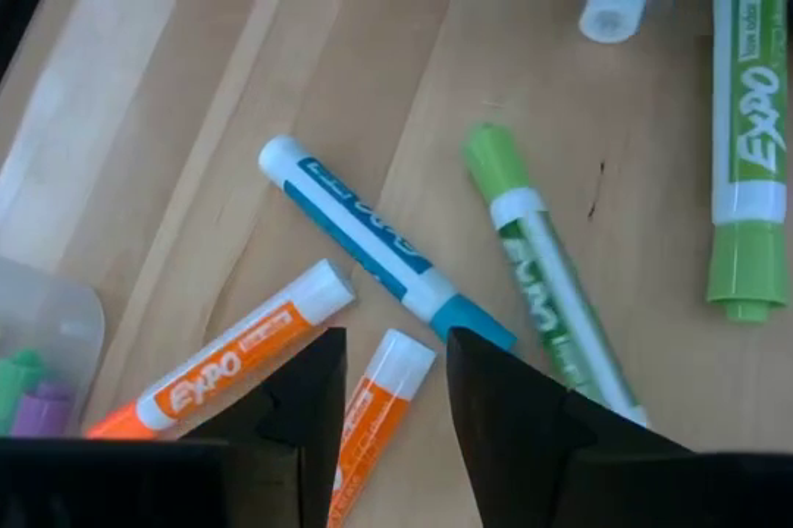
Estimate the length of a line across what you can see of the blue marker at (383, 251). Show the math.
Real span ~ 1.6 cm
Edges: (368, 269), (398, 236)
Span in pixels = sqrt((398 - 368)**2 + (269 - 236)**2) = 45 px
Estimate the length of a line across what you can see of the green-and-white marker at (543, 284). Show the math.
Real span ~ 1.6 cm
Edges: (524, 294), (572, 271)
Span in pixels = sqrt((572 - 524)**2 + (294 - 271)**2) = 53 px
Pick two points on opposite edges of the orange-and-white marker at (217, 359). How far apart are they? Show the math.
Real span ~ 1.8 cm
Edges: (207, 345), (235, 383)
Span in pixels = sqrt((235 - 207)**2 + (383 - 345)**2) = 47 px
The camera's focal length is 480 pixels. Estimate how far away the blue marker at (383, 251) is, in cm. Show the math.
Distance = focal length * real span / span in pixels = 480 * 1.6 / 45 = 17.1 cm
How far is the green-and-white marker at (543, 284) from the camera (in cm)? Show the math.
Distance = focal length * real span / span in pixels = 480 * 1.6 / 53 = 14.5 cm
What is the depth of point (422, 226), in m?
0.177
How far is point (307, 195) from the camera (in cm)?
17.3
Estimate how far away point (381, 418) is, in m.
0.154
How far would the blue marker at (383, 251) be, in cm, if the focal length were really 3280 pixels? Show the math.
Distance = focal length * real span / span in pixels = 3280 * 1.6 / 45 = 116.6 cm
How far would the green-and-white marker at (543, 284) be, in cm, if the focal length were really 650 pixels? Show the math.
Distance = focal length * real span / span in pixels = 650 * 1.6 / 53 = 19.6 cm
